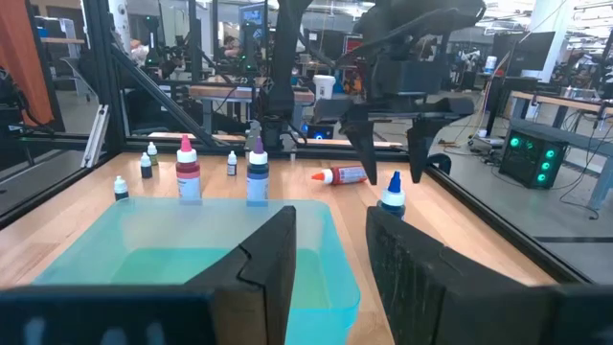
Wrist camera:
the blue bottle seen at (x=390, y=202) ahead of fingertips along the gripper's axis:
245 mm
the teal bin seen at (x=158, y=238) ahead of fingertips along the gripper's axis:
242 mm
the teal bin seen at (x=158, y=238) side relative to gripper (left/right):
left
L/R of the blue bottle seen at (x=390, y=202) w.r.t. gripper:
right
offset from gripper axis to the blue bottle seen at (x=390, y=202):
91 mm right, 112 mm down
